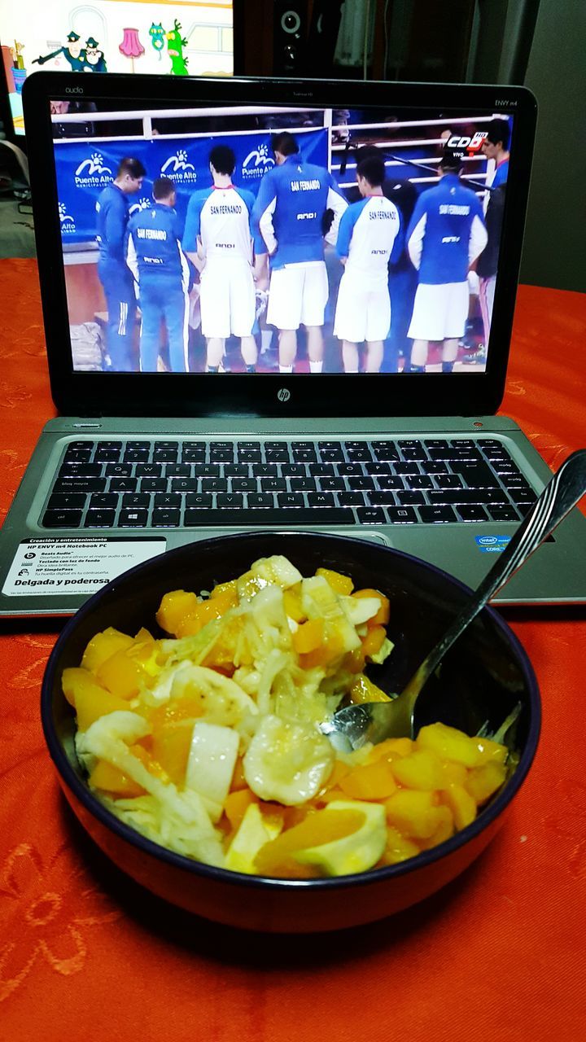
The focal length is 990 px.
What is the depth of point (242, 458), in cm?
62.9
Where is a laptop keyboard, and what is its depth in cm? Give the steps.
Location: (284, 483)
Edge pixels: (54, 483), (526, 479)
Size in the image = √((526 - 54)² + (483 - 479)²) = 472 px
Physical size ≈ 28.7 cm
Distance = focal length × physical size / size in the image = 990 × 28.7 / 472 = 60.2 cm
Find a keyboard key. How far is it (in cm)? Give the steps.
Location: (270, 517)
Edge pixels: (185, 517), (353, 517)
Size in the image = 353 - 185 = 168 px
Physical size ≈ 9.7 cm
Distance = focal length × physical size / size in the image = 990 × 9.7 / 168 = 57.2 cm
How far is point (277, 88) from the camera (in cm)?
61.7
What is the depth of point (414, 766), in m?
0.37
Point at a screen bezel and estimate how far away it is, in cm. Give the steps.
Location: (273, 384)
Edge pixels: (40, 256), (515, 268)
Size in the image = √((515 - 40)² + (268 - 256)²) = 475 px
Physical size ≈ 32.1 cm
Distance = focal length × physical size / size in the image = 990 × 32.1 / 475 = 66.9 cm
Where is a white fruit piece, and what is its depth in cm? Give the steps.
Location: (212, 763)
Edge pixels: (212, 723), (212, 819)
Size in the image = 819 - 723 = 96 px
Physical size ≈ 3.6 cm
Distance = focal length × physical size / size in the image = 990 × 3.6 / 96 = 37.1 cm
